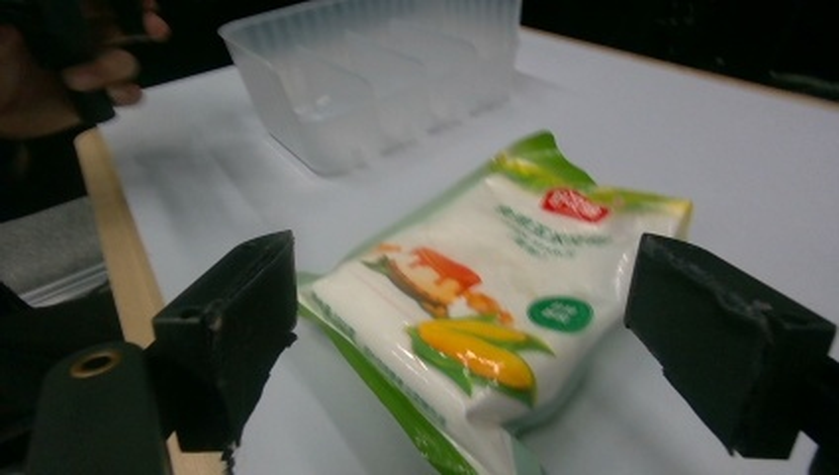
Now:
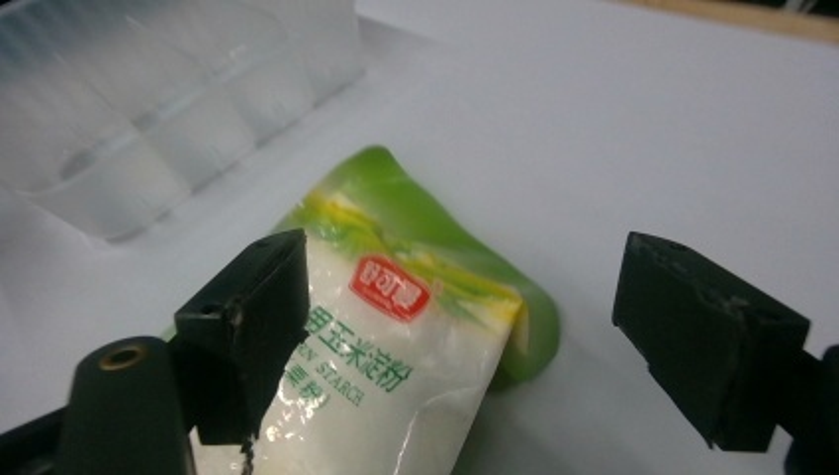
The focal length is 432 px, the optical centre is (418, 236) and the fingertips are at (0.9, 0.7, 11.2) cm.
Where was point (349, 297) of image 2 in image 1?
[541, 211]
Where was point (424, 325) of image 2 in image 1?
[609, 223]
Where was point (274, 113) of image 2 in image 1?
[446, 113]
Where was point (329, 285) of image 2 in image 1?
[523, 204]
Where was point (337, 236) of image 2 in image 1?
[523, 179]
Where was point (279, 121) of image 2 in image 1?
[448, 119]
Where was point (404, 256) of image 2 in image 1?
[583, 189]
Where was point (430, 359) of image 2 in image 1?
[620, 237]
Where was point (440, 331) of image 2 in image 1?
[625, 222]
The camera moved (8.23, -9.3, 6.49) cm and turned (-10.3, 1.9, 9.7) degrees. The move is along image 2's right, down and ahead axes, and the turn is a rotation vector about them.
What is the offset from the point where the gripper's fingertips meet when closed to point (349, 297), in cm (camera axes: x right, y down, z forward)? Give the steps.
Match in image 1: (541, 211)
Lens distortion: small
With the camera's turn undone = (541, 211) rotated by (10.3, -1.9, -9.7) degrees = (517, 112)
Parallax in y = 112 − 297 = -185 px
Pixels from centre = 112 − 236 = -124 px
Depth = (focal length × move down − pixels from centre × move ahead) ÷ parallax = (432 × (-9.3) − (-124) × 6.49) ÷ (-185) = (-4017.6 − (-804.76)) ÷ (-185) = -3212.84 ÷ (-185) = 17.4 cm
Right of the camera = (x − centre x) × depth ÷ focal length = (349 − 418) × 17.4 ÷ 432 = -2.8 cm
Down from the camera = (y − centre y) × depth ÷ focal length = (297 − 236) × 17.4 ÷ 432 = 2.5 cm
Offset = (right, down, depth) − fingertips = (-2.8, 2.5, 17.4) − (0.9, 0.7, 11.2) = (-3.7, 1.8, 6.2) cm
Would the fingertips close on that exact spot? no
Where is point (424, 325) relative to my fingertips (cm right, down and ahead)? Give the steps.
Match in image 1: (609, 223)
Lens distortion: small
With the camera's turn undone = (609, 223) rotated by (10.3, -1.9, -9.7) degrees = (586, 113)
Parallax in y = 113 − 325 = -212 px
Pixels from centre = 113 − 236 = -123 px
Depth = (focal length × move down − pixels from centre × move ahead) ÷ parallax = (432 × (-9.3) − (-123) × 6.49) ÷ (-212) = (-4017.6 − (-798.27)) ÷ (-212) = -3219.33 ÷ (-212) = 15.2 cm
Right of the camera = (x − centre x) × depth ÷ focal length = (424 − 418) × 15.2 ÷ 432 = 0.2 cm
Down from the camera = (y − centre y) × depth ÷ focal length = (325 − 236) × 15.2 ÷ 432 = 3.1 cm
Offset = (right, down, depth) − fingertips = (0.2, 3.1, 15.2) − (0.9, 0.7, 11.2) = (-0.7, 2.4, 4.0) cm
Would the fingertips close on that exact spot? no
